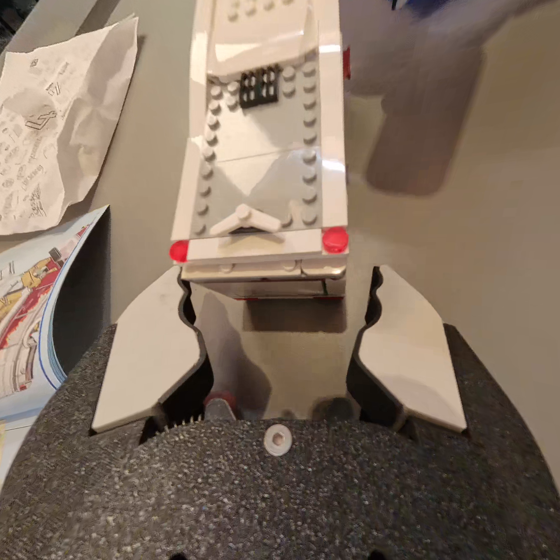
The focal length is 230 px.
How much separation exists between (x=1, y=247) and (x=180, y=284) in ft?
0.856

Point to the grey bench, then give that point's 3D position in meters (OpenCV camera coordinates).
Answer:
[424,272], at (0.084, -0.004, 0.136)

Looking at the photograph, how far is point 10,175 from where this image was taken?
9.35 inches

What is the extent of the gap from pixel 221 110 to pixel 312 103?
0.132 feet

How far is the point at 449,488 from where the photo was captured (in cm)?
4.3

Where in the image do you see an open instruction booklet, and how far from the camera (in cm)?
(33, 303), 14.6 cm

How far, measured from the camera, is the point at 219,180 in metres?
0.094

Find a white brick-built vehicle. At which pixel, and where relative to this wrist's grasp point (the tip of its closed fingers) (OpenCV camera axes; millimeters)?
[260,157], offset (-7, -38, -52)

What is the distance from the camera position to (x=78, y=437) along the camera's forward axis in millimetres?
53

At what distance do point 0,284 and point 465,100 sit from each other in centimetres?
35.3

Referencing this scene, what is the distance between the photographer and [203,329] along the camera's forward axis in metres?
0.159

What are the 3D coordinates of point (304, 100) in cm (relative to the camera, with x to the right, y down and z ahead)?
(0.9, -6.9, 9.0)

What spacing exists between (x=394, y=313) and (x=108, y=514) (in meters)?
0.091

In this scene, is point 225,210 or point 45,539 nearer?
point 45,539

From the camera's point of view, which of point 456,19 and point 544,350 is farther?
point 456,19

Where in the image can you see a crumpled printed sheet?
(60, 121)

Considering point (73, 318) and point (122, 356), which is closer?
point (122, 356)

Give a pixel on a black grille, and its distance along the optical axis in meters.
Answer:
[260,89], 0.097 meters

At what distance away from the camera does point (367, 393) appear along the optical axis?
0.225 feet

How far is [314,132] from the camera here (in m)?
0.087

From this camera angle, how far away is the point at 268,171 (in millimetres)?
90

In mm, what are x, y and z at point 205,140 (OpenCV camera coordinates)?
(-31, -59, 99)
